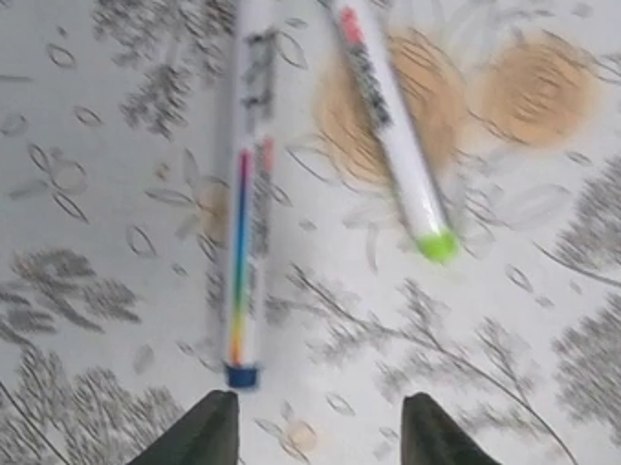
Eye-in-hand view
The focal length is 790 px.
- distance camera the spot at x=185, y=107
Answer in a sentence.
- The spot at x=185, y=107 sits about 0.206 m away.
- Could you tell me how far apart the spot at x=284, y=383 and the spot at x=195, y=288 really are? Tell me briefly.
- Looks like 0.037 m.
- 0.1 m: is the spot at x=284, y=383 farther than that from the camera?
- Yes
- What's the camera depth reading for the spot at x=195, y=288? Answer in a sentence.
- I'd estimate 0.212 m.
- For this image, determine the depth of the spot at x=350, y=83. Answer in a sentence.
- The depth is 0.211 m.
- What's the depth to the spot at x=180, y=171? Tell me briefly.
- Approximately 0.208 m.
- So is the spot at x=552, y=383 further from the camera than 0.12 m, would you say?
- Yes
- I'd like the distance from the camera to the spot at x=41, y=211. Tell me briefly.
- Approximately 0.204 m.
